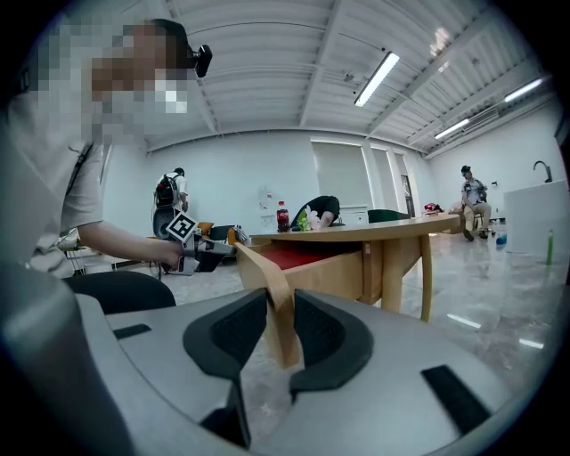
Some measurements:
[INFO] depth reading for the point at 233,148 (centimeters): 261.3
[INFO] depth reading for the point at 370,239 (centimeters): 15.0
[INFO] depth reading for the point at 381,262 (centimeters): 18.8
